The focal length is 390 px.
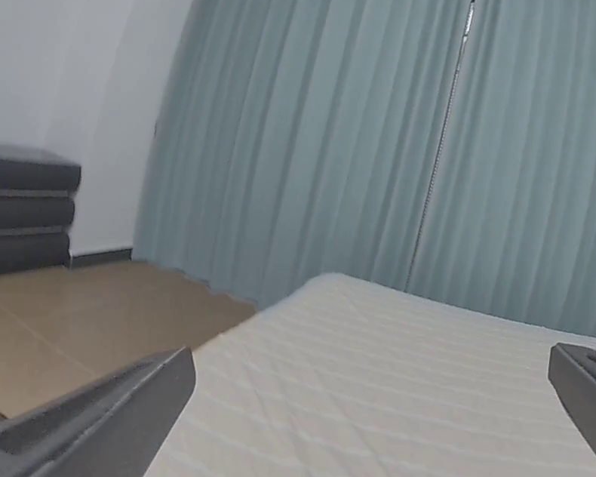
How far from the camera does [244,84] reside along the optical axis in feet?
6.796

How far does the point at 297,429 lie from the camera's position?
0.637m

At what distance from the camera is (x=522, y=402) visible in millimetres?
800

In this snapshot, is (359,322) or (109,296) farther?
(109,296)

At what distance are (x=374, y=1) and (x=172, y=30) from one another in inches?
47.21

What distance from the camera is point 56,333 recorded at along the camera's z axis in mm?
1387

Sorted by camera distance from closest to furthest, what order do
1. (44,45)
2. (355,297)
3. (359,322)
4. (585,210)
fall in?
(359,322), (355,297), (585,210), (44,45)

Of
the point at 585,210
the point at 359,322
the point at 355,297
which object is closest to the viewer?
the point at 359,322

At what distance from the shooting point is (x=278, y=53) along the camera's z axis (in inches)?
78.17

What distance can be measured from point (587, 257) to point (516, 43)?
1.129m

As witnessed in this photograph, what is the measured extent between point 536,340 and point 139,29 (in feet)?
7.760

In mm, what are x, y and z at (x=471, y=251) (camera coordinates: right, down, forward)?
(824, 82, 1768)

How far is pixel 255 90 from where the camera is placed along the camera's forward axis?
2050 millimetres

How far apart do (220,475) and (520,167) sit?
174.3 cm

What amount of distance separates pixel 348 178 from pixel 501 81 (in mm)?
906

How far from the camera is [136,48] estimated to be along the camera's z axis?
76.06 inches

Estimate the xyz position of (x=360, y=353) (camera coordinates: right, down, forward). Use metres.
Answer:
(0.149, 0.289, 0.970)

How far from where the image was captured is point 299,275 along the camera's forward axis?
207.0cm

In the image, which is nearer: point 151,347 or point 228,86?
point 151,347

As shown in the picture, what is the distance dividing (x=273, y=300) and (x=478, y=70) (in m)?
1.592

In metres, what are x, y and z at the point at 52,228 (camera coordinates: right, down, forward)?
(-1.264, -0.014, 1.907)

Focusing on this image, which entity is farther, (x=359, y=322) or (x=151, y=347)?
(x=151, y=347)

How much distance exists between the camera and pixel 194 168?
7.296 ft
